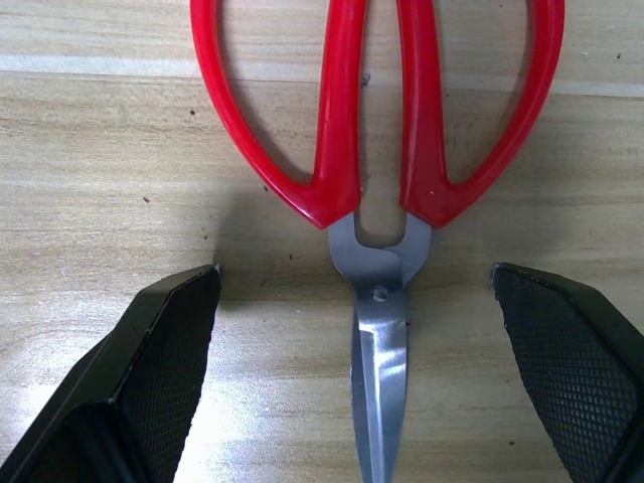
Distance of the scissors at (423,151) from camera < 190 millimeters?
Yep
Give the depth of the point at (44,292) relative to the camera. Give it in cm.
About 10.1 centimeters
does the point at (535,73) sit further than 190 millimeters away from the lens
Nope
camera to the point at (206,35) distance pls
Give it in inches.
About 3.7 inches
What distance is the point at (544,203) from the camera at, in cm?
About 10.7 centimeters
